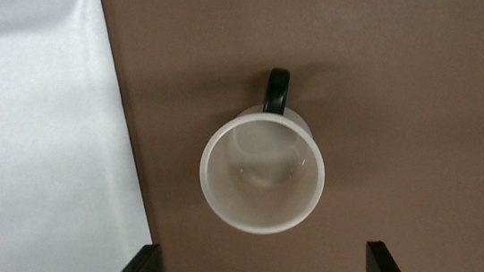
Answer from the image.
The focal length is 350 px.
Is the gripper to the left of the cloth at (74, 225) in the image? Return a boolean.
false
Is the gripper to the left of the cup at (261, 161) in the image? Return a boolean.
false
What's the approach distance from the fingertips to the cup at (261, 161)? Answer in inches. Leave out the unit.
7.4
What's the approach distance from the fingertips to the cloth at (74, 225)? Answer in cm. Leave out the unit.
19.9
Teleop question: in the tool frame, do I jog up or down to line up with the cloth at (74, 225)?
down
